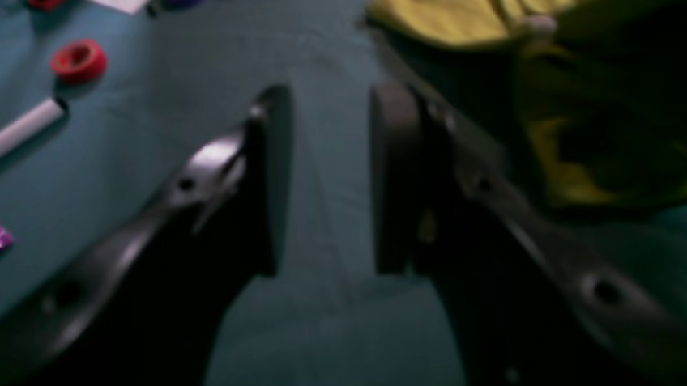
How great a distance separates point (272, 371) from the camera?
0.826 ft

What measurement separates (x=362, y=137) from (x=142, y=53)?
0.831ft

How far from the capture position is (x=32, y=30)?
0.472 meters

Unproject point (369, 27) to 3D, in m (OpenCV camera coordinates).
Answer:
(0.025, -0.157, 0.407)

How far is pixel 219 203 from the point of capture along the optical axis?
0.083 metres

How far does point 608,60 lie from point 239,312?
10.71 inches

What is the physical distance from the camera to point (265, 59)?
0.399m

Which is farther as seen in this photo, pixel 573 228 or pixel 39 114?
pixel 39 114

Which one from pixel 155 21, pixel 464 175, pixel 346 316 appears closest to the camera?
pixel 464 175

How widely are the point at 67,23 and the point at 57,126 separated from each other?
0.167m

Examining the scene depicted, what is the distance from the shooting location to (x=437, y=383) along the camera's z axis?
23.8cm

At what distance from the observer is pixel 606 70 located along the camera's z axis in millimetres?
261

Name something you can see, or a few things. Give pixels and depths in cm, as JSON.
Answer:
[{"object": "small pale tag", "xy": [539, 25], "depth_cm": 26.9}, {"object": "red tape roll", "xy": [78, 61], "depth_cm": 42.5}]

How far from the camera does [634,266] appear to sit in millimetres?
256

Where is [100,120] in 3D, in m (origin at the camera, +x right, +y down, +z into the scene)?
(-0.213, -0.064, 0.381)

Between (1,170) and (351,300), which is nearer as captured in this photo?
(351,300)

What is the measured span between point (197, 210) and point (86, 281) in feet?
0.070

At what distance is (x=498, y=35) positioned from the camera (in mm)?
336
